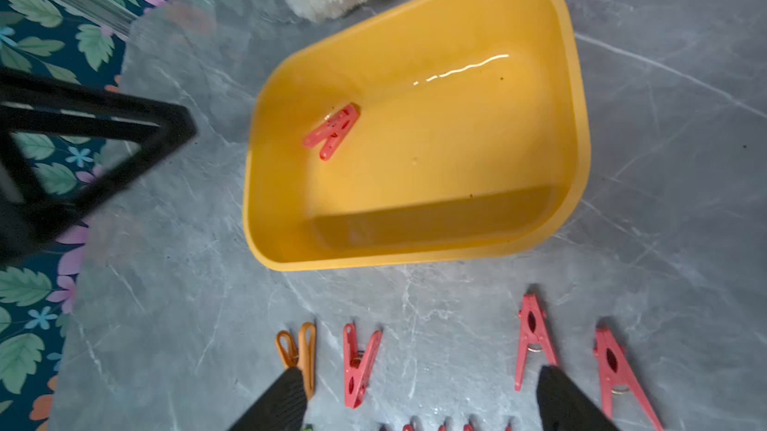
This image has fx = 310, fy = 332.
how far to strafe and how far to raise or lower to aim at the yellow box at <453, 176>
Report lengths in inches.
right: 1.3 inches, then up: 0.0 inches
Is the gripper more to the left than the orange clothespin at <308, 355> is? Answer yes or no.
no
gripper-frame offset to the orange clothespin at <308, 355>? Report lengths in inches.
left: 3.4 inches, then down: 5.2 inches, then forward: 4.7 inches
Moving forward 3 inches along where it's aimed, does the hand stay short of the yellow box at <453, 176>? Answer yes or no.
yes
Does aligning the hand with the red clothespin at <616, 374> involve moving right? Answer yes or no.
yes
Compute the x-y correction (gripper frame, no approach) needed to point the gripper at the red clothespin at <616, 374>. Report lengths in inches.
right: 4.5 inches, then down: 2.6 inches
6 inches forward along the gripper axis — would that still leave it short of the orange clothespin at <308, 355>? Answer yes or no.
no
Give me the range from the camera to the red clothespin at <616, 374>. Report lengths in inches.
6.8 inches
